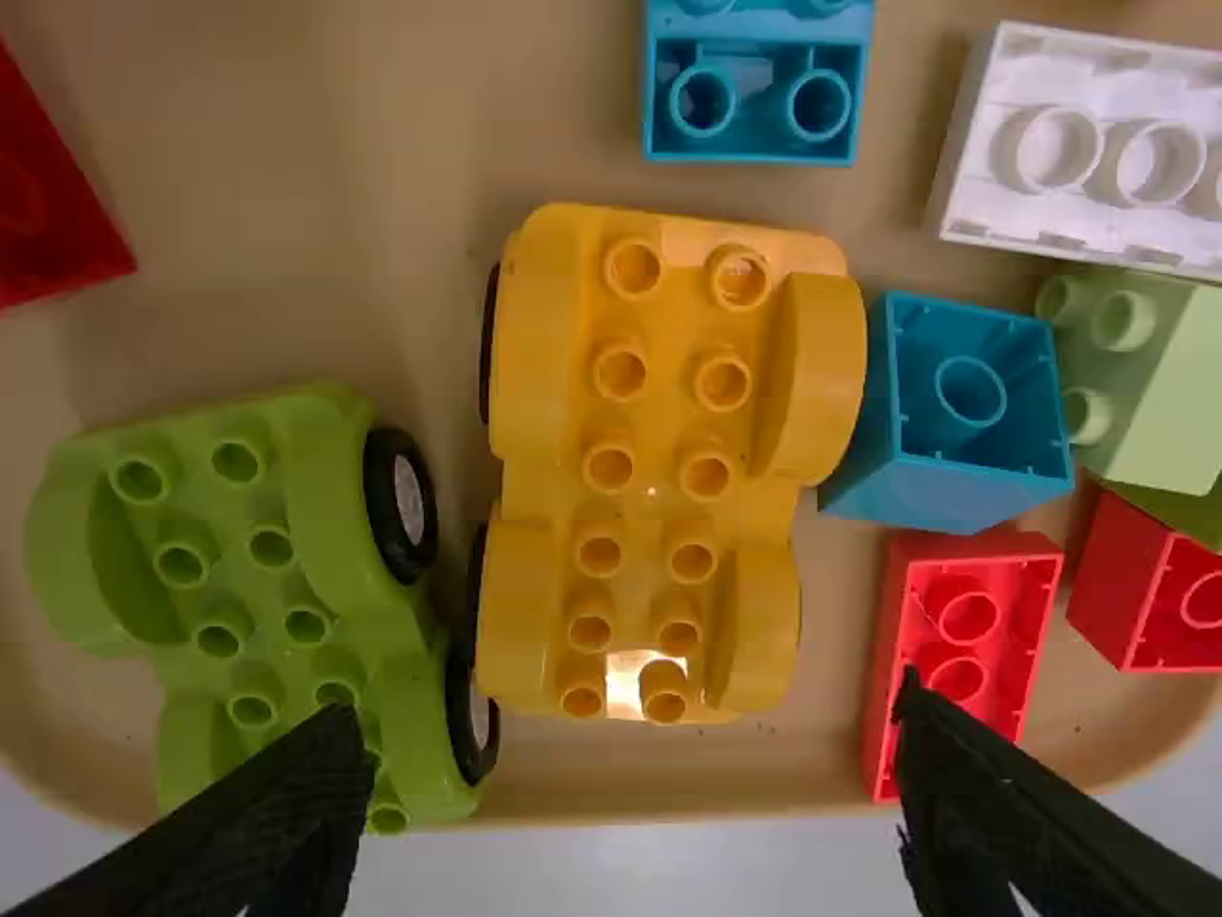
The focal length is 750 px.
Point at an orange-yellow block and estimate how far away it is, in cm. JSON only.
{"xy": [676, 383], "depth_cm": 12.1}
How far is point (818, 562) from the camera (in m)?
0.160
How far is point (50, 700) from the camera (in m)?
0.164
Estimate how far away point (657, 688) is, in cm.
13.8
